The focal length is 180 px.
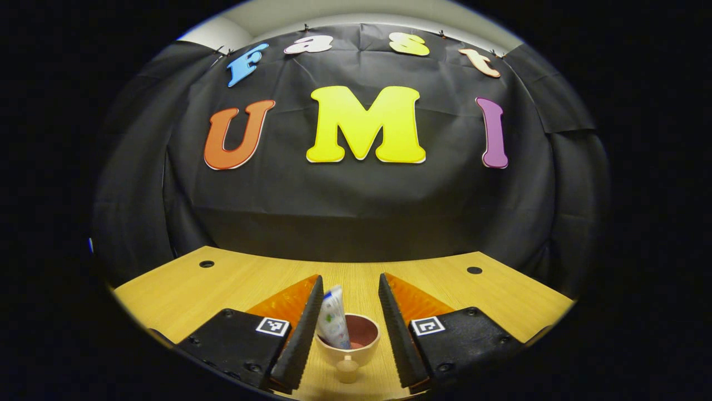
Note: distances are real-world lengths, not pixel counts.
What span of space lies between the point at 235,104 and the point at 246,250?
58.3 centimetres

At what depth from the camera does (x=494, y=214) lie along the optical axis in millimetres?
488

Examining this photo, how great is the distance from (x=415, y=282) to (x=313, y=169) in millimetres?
415

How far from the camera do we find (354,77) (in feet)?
1.420

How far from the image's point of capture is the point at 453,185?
0.465 m

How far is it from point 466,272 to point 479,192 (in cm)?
28.6

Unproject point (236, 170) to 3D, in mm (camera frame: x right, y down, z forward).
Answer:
(-359, -121, 450)

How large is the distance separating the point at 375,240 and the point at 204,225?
0.586m

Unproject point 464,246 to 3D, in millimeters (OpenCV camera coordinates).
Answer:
(385, 161, 516)

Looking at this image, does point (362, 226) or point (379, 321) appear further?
point (362, 226)

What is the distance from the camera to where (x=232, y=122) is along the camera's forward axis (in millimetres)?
440

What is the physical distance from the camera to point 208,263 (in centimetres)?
36.2

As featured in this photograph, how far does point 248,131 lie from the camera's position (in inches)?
17.54

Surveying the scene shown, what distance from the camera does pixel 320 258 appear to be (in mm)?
487

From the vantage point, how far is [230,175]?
44.9 centimetres

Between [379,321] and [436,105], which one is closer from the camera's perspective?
[379,321]

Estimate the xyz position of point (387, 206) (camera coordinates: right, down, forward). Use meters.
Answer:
(0.091, 0.004, 0.467)

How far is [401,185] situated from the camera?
461 millimetres

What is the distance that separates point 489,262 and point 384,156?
49.2 cm

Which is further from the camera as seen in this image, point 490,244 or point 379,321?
point 490,244

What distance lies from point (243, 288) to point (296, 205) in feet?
0.921
